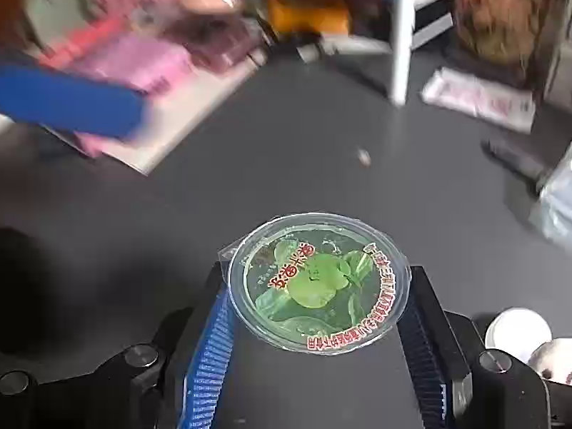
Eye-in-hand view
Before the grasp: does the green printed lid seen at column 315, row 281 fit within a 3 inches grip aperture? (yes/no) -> yes
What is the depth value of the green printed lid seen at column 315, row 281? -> roughly 11 centimeters
